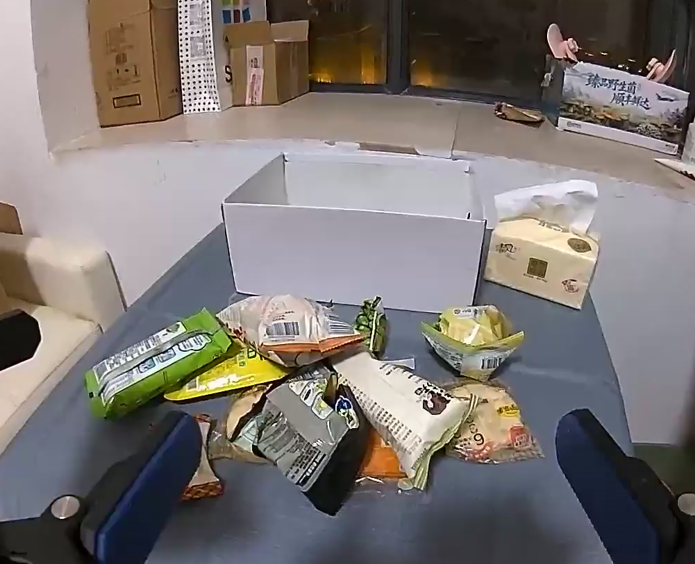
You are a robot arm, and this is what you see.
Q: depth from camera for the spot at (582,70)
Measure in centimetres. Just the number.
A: 69.8
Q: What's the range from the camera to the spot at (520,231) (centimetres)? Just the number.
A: 47.8
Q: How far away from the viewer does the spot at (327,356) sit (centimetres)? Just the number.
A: 34.0
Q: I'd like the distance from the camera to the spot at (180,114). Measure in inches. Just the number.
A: 37.5
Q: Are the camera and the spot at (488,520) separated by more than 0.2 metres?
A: yes
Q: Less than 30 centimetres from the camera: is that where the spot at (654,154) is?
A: no
